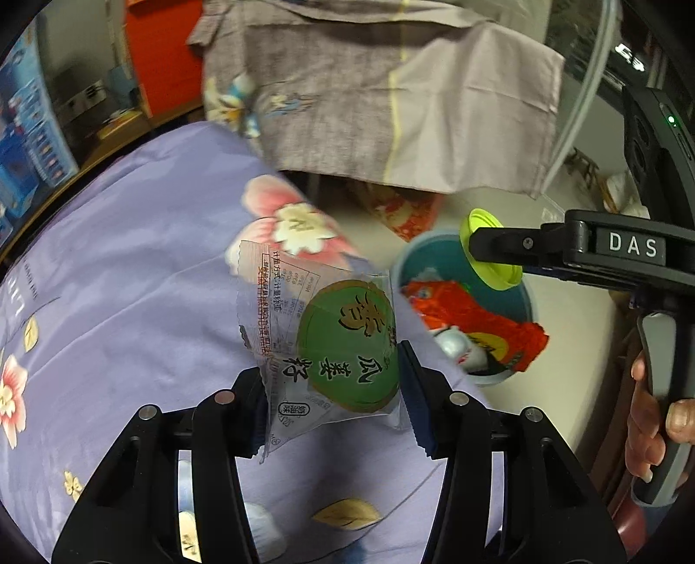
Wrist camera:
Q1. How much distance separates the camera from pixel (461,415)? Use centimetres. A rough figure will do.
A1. 7 centimetres.

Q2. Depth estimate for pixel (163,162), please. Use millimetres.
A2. 304 millimetres.

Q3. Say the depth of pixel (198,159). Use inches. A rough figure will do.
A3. 12 inches.

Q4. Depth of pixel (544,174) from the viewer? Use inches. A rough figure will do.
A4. 17 inches.

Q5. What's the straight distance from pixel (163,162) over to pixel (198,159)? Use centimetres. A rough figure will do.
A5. 7 centimetres.

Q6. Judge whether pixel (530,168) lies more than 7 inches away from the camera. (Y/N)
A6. Y.

